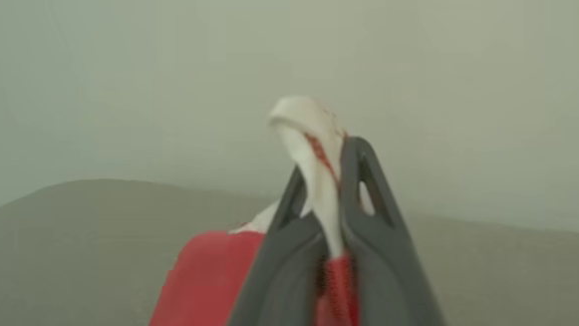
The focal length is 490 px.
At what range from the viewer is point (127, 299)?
40.5 cm

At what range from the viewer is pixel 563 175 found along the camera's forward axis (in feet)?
1.731

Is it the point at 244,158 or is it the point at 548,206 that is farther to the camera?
the point at 244,158

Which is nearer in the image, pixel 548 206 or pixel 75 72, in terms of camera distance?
pixel 548 206

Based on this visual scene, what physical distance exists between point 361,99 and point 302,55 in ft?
0.325

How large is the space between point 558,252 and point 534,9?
264 mm

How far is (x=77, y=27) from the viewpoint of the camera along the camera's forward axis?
83.3 cm

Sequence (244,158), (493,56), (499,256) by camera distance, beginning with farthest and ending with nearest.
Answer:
1. (244,158)
2. (493,56)
3. (499,256)

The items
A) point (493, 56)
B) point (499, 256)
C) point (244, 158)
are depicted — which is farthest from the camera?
point (244, 158)

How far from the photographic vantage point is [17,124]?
38.87 inches

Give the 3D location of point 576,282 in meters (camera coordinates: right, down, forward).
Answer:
(0.210, 0.089, 0.337)

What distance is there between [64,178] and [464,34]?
79.7 centimetres

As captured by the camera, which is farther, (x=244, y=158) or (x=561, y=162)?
(x=244, y=158)

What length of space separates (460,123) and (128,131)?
560 mm

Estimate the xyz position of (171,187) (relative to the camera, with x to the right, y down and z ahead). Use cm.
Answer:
(-14.4, 3.0, 63.2)

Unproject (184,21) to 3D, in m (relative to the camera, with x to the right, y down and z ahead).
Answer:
(-0.149, -0.206, 0.722)

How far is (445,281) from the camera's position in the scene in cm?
36.2

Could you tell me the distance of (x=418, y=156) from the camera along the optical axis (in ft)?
2.007

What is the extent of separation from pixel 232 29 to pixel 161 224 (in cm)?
30.1

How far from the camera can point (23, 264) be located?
1.629ft

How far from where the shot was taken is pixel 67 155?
3.170 feet

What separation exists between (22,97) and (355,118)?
657mm

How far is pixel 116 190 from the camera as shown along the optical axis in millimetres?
648
